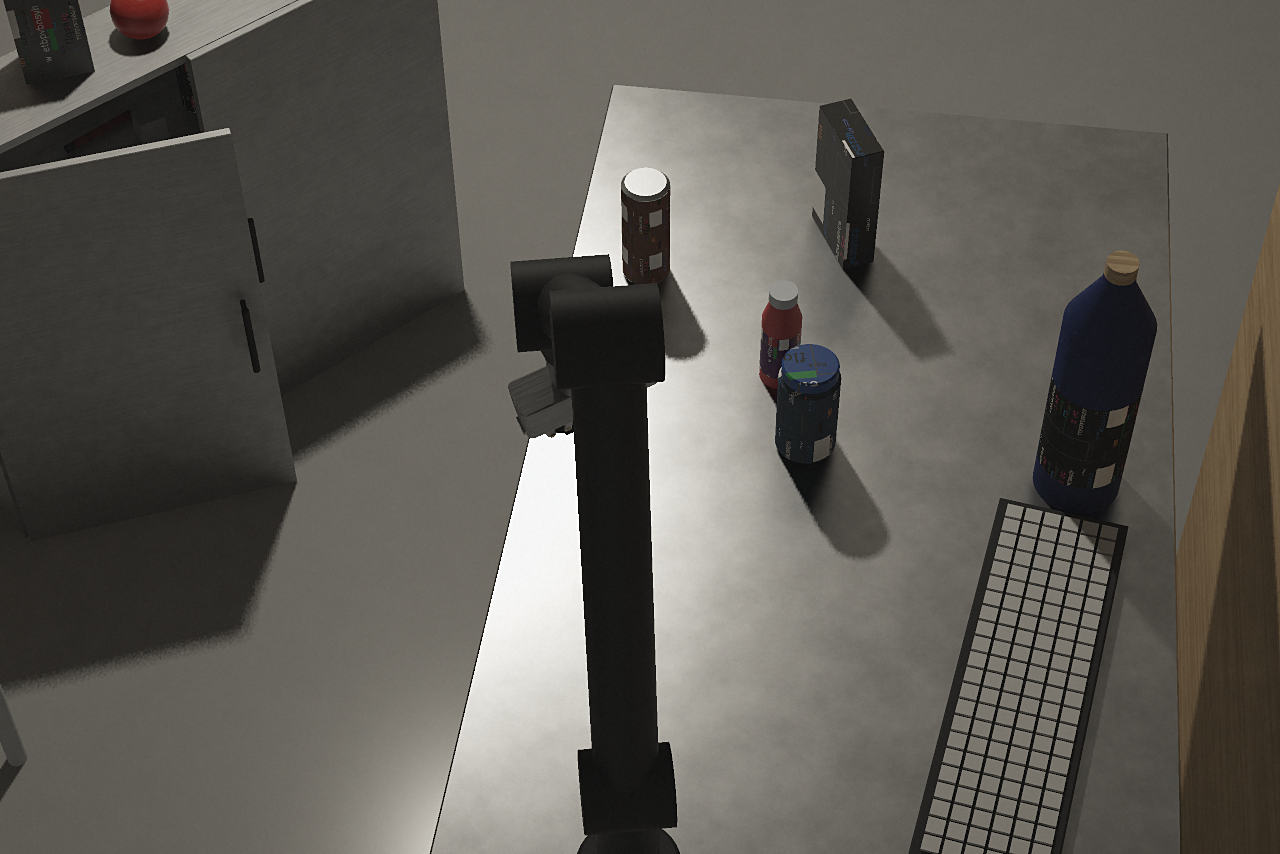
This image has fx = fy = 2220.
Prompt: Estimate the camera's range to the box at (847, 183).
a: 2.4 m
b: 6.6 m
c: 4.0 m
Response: a: 2.4 m

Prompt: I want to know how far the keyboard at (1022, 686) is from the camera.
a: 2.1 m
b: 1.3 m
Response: a: 2.1 m

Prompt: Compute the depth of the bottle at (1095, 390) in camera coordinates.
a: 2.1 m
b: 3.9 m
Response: a: 2.1 m

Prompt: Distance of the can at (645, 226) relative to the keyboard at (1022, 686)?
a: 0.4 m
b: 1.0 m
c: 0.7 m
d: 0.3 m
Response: c: 0.7 m

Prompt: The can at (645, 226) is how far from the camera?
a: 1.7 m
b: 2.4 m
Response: b: 2.4 m

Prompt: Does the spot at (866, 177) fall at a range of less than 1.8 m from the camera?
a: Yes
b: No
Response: b: No

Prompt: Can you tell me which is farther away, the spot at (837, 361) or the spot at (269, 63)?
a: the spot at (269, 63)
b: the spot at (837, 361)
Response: a: the spot at (269, 63)

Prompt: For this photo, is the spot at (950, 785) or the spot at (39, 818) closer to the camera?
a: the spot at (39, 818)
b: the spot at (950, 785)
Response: b: the spot at (950, 785)

